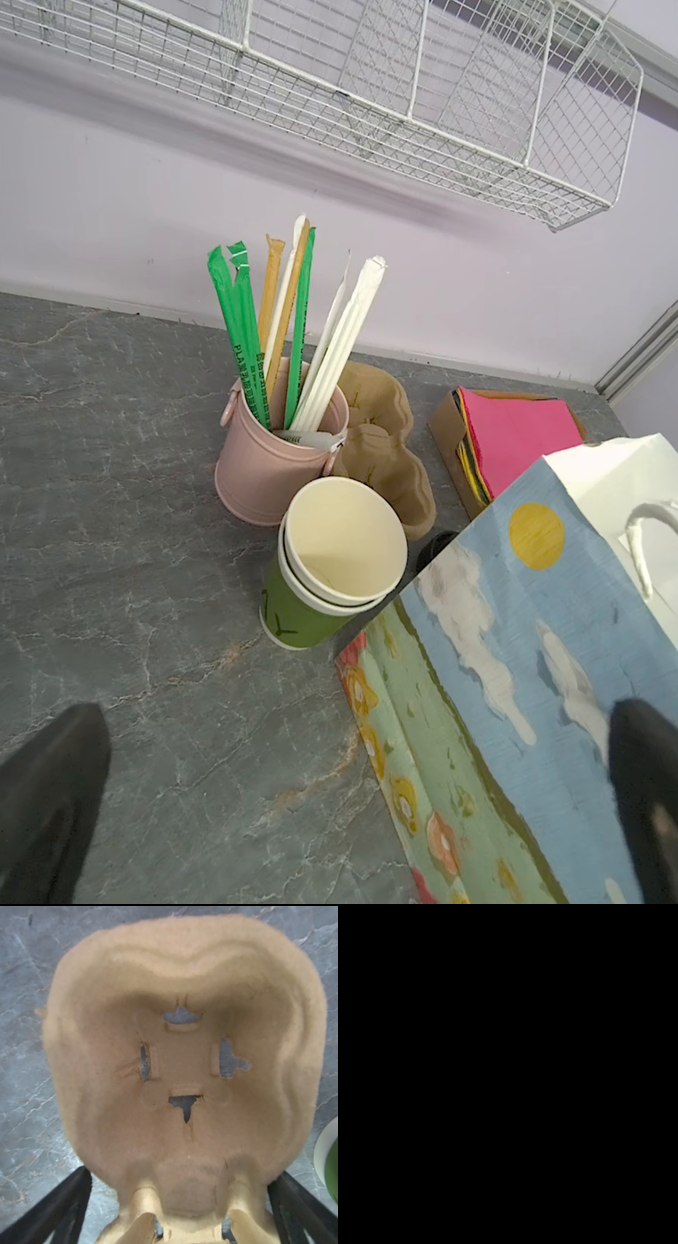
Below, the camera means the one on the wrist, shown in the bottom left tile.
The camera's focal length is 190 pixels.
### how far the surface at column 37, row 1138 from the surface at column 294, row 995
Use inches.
6.4 inches

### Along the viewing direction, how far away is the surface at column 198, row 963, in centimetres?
6.6 centimetres

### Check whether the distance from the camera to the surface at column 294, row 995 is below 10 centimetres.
yep

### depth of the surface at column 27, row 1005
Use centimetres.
11.6 centimetres

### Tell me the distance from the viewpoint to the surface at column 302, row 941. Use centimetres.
10.0 centimetres

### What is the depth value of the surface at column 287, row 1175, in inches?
3.2 inches

